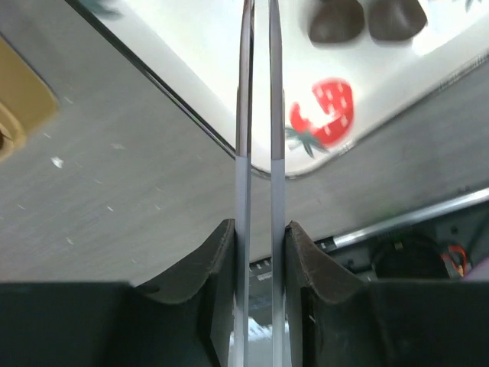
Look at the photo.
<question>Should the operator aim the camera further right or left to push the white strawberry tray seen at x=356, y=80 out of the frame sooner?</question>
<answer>left</answer>
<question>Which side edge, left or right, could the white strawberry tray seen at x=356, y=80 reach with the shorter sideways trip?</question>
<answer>right</answer>
